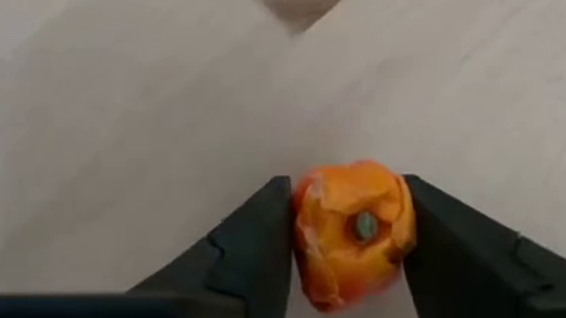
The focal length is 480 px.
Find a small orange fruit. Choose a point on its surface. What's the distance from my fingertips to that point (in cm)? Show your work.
Where the fingertips would meet: pixel (340, 191), depth ≈ 10.9 cm
Small orange fruit: pixel (355, 243), depth ≈ 8.9 cm
Ahead = object depth − fingertip depth = 8.9 − 10.9 = -2.0 cm
Right of the fingertips ≈ 0.1 cm
Down from the fingertips ≈ 0.6 cm
Total distance = √(ahead² + right² + down²) = √((-2.0)² + 0.1² + 0.6²) = 2.1 cm
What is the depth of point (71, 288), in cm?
11.7
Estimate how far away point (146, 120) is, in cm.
12.4
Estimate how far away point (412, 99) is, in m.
0.124
